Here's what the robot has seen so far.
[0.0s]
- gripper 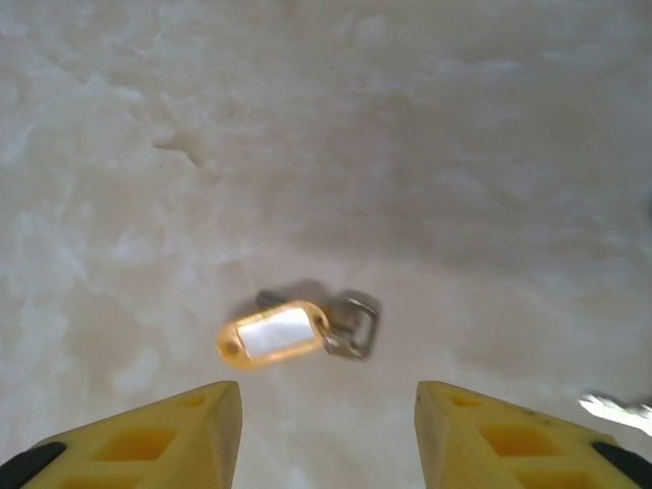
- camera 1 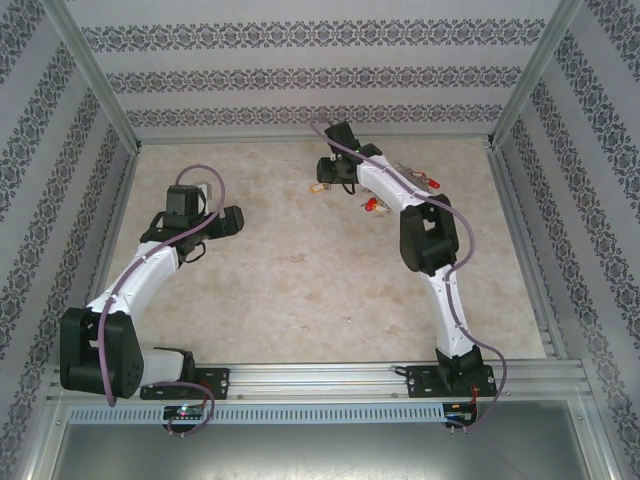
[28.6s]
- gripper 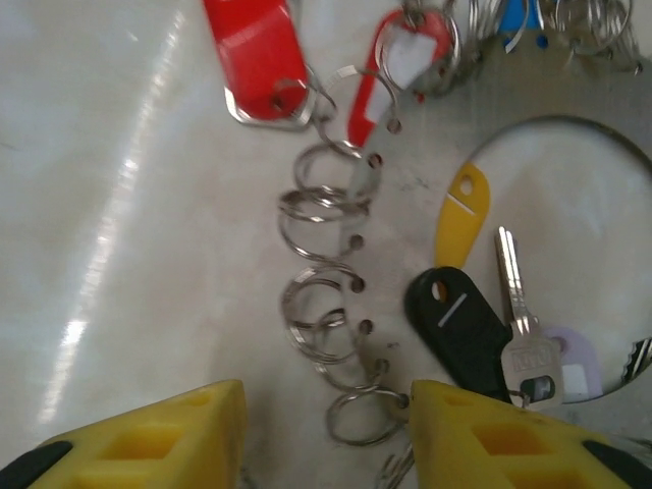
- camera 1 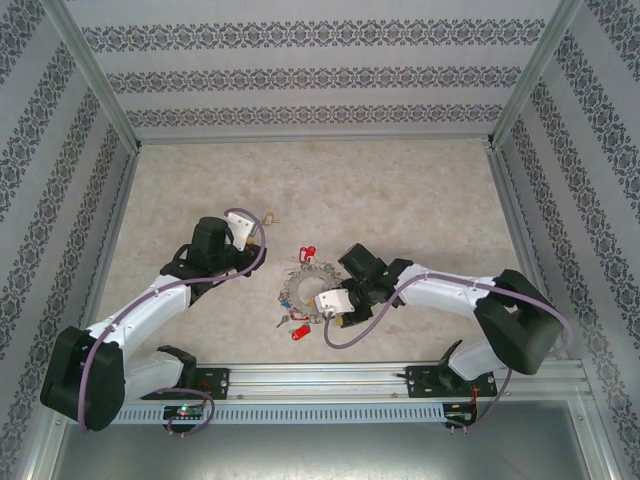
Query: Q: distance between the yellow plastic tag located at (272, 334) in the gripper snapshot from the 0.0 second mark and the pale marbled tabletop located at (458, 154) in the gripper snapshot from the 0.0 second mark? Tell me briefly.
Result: Somewhere around 10.7 centimeters.
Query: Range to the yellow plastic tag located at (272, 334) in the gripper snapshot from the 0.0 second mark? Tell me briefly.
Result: It's roughly 16.5 centimeters from the lens.
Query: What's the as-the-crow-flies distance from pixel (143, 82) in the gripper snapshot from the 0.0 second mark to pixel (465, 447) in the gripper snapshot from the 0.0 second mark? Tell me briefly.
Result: About 21.0 centimeters, straight-line.
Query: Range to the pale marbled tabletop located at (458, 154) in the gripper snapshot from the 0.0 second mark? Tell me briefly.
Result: Maybe 16.5 centimeters.
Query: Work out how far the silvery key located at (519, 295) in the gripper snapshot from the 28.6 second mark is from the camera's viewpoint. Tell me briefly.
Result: Roughly 12.1 centimeters.
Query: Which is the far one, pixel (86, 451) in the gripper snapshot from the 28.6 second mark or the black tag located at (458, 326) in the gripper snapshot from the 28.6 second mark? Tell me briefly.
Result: That's the black tag located at (458, 326) in the gripper snapshot from the 28.6 second mark.
